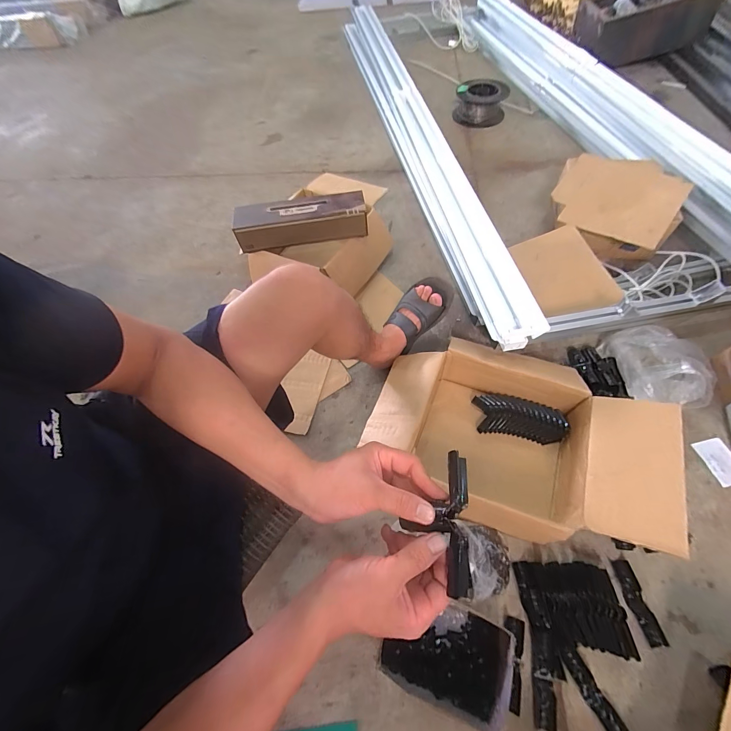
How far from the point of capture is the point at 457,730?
0.52 m

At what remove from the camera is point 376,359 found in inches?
30.05

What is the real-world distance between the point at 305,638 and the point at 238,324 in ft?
1.12

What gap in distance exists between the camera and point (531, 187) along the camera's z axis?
4.093 ft

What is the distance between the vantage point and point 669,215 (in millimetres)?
923

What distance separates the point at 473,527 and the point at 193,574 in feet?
1.65

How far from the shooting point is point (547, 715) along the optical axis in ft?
1.70

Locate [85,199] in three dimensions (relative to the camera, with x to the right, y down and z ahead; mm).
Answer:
(-1399, -827, 1608)

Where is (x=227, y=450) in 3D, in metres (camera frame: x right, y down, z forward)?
(-0.154, 0.095, 0.360)

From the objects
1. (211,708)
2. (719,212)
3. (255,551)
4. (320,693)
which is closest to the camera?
(211,708)

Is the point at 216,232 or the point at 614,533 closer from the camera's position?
the point at 614,533

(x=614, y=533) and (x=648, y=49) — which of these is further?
(x=648, y=49)

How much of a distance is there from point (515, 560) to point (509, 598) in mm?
67

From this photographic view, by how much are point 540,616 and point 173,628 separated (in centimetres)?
59.5

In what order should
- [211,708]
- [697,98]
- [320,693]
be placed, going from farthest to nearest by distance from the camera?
[697,98] → [320,693] → [211,708]

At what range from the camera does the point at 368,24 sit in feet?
6.61

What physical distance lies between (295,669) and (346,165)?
5.340 ft

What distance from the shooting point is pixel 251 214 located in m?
0.95

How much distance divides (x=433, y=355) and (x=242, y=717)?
2.071 feet

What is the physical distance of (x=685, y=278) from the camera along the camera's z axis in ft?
3.09

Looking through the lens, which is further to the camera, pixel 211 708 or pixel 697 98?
pixel 697 98

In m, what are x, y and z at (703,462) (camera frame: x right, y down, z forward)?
(0.757, 0.217, 0.721)

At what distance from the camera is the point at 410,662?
56.0cm
